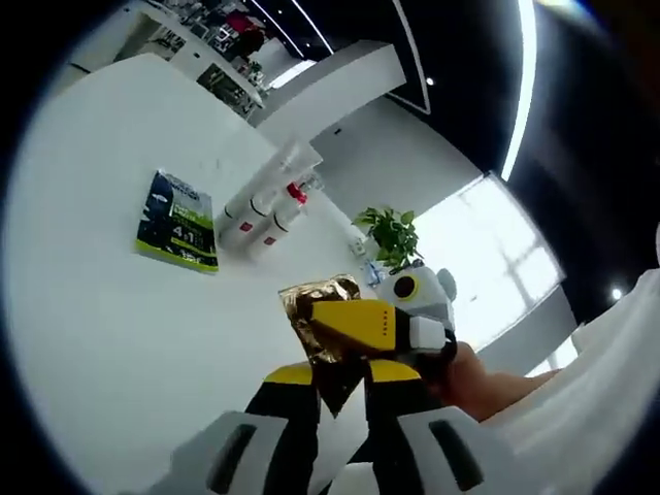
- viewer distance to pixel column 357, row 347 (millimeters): 99
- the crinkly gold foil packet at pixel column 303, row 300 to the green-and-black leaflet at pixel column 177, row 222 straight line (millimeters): 239
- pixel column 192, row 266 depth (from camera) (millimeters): 217
